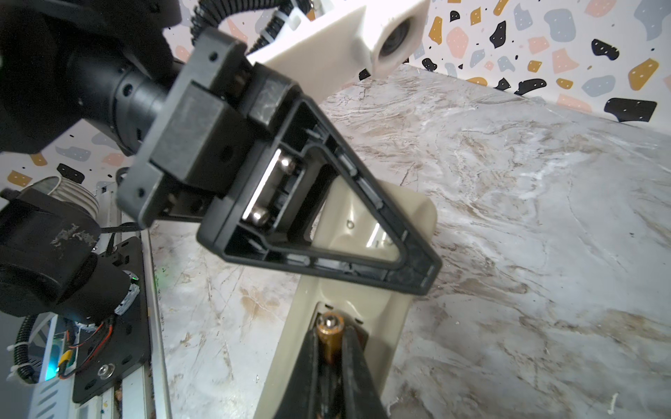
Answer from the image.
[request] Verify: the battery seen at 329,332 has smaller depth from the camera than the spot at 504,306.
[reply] yep
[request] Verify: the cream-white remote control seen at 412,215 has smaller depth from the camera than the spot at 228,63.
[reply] nope
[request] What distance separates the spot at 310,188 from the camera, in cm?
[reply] approximately 10.2 centimeters
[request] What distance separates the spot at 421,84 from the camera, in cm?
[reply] approximately 57.4 centimeters
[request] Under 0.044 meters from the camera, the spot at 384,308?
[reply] nope
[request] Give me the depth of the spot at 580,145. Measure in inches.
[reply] approximately 14.2 inches
